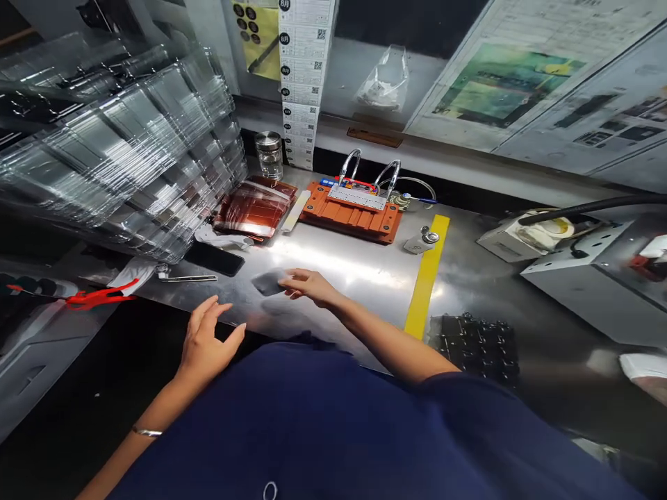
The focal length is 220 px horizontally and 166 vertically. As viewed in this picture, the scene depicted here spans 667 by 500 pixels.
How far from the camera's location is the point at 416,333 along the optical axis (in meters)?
0.629

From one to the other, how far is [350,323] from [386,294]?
1.045ft

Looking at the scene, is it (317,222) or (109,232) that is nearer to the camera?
(109,232)

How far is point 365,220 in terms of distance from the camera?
2.128ft

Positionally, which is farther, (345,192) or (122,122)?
(345,192)

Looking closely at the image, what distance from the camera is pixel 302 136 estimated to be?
1.954 ft

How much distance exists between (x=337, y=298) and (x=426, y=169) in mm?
567

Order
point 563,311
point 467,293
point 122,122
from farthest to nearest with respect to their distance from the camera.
point 563,311 > point 467,293 > point 122,122

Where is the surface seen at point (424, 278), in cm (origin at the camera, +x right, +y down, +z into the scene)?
(26.4, 11.1, 70.4)

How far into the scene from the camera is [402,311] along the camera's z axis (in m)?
0.673

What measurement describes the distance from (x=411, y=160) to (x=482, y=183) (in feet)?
0.721

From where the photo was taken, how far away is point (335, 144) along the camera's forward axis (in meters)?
0.637

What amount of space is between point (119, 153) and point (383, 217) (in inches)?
23.61

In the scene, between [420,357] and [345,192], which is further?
[345,192]

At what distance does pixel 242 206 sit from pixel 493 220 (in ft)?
2.847

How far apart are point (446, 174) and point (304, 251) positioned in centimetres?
50.4

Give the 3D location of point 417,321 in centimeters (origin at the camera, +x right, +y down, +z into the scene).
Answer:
(22.4, 25.9, 64.4)

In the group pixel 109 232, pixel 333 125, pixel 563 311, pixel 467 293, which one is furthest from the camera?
pixel 563 311

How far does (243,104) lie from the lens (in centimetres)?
57.8

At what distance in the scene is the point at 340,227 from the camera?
67.8 centimetres

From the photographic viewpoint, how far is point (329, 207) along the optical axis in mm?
648

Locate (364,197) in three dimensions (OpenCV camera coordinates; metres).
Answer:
(0.087, -0.204, 0.653)

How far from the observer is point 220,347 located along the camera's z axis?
28.5 cm
